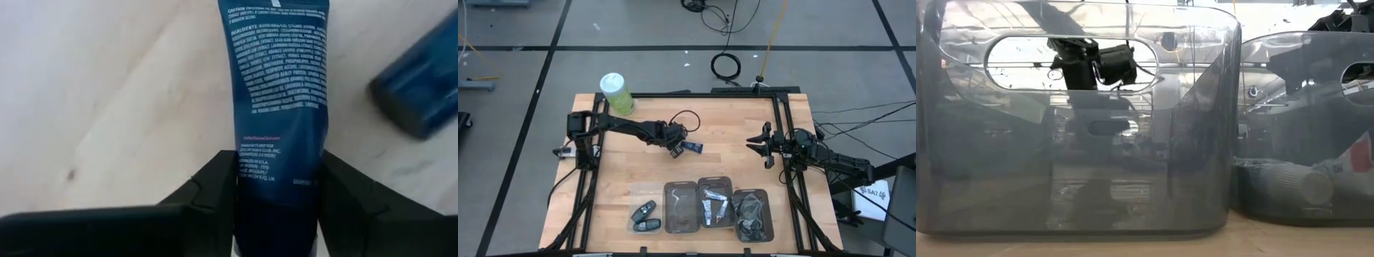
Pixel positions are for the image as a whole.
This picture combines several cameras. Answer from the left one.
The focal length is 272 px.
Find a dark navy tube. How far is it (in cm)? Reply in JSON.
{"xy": [279, 90], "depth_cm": 8.6}
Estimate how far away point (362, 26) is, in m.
0.115
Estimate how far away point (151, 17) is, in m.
0.128
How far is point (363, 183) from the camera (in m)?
0.072
